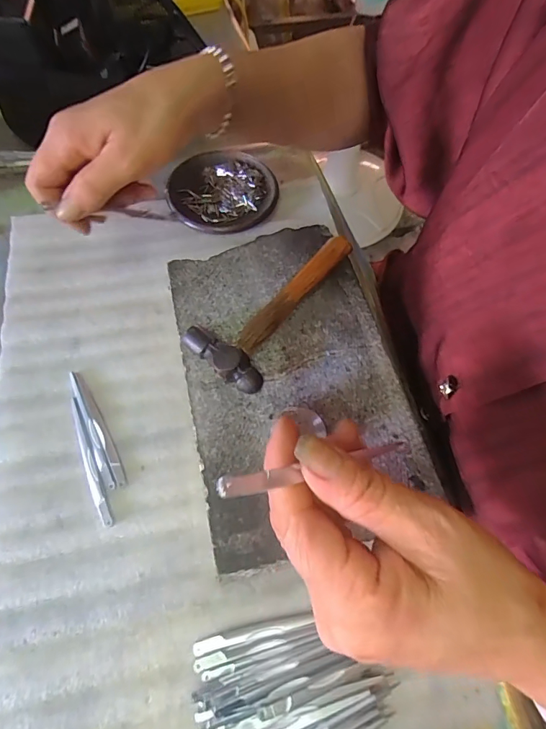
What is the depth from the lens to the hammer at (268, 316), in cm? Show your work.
Edge pixels: (341, 236), (239, 391)
Actual size across the line of sight ≈ 14.1 cm
Size in the image = √((341 - 239)² + (391 - 236)²) = 186 px
Focal length ≈ 420 px
Depth = focal length · actual size / size in the image = 420 · 14.1 / 186 = 31.8 cm
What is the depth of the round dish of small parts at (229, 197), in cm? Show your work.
Edge pixels: (166, 192), (279, 192)
Actual size across the line of sight ≈ 12.0 cm
Size in the image = 279 - 166 = 113 px
Depth = focal length · actual size / size in the image = 420 · 12.0 / 113 = 44.6 cm
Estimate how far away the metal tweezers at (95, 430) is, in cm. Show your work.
Edge pixels: (75, 371), (117, 486)
Actual size across the line of sight ≈ 9.6 cm
Size in the image = √((117 - 75)² + (486 - 371)²) = 122 px
Depth = focal length · actual size / size in the image = 420 · 9.6 / 122 = 33.0 cm
